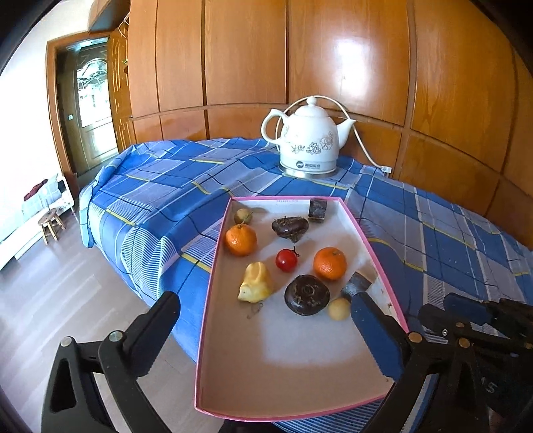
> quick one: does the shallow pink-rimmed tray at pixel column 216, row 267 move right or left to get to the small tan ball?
right
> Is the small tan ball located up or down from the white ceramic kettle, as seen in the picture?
down
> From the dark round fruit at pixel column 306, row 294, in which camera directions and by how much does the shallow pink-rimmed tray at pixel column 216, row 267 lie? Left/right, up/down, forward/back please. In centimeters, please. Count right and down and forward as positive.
(-9.4, -2.0, +3.4)
